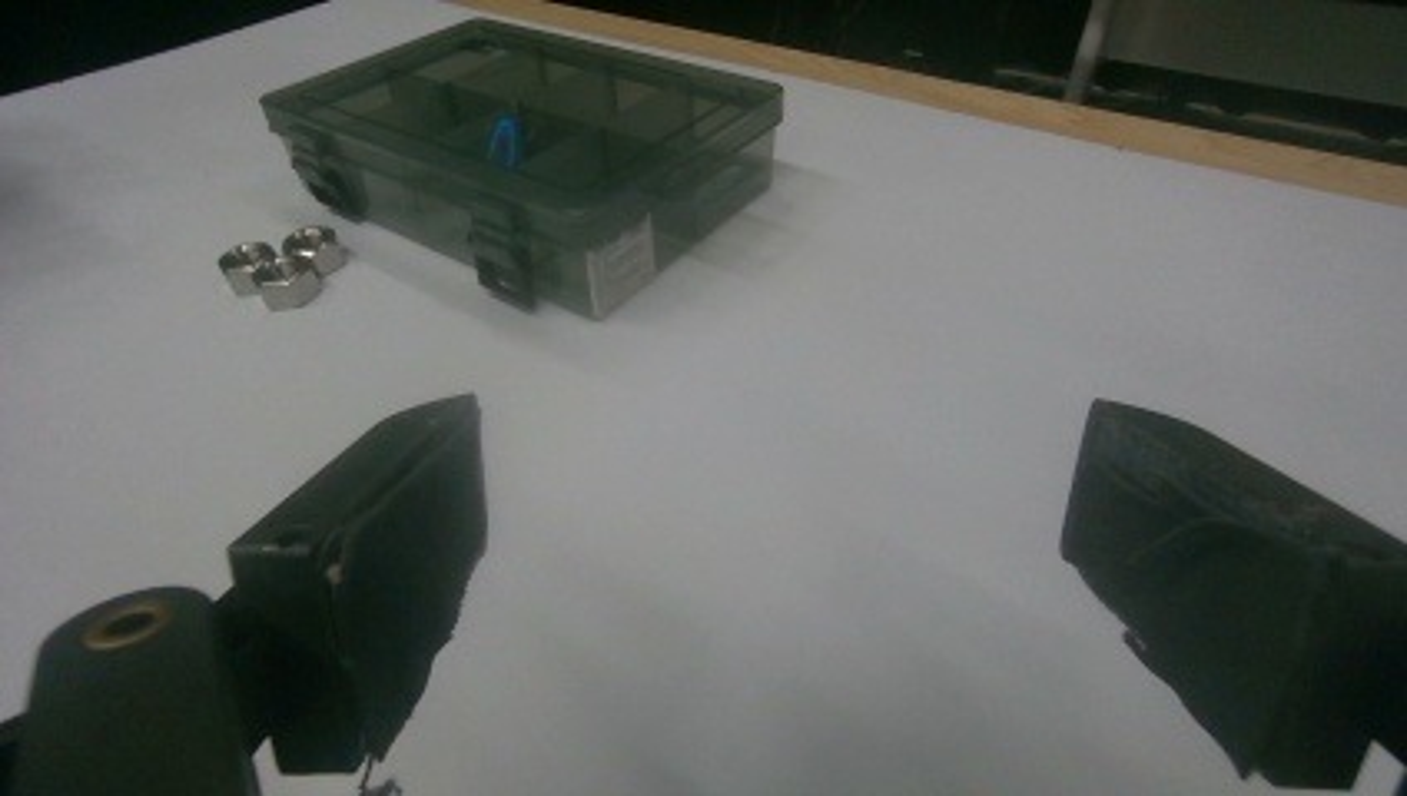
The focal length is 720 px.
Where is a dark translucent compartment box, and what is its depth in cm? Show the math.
Position in the image: (529, 127)
Endpoints: (265, 110), (735, 214)
Size in the image = √((735 - 265)² + (214 - 110)²) = 481 px
Real size ≈ 21.4 cm
Depth = focal length · real size / size in the image = 720 · 21.4 / 481 = 32.0 cm
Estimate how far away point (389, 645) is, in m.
0.067
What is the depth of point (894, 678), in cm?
16.7
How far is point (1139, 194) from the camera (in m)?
0.322
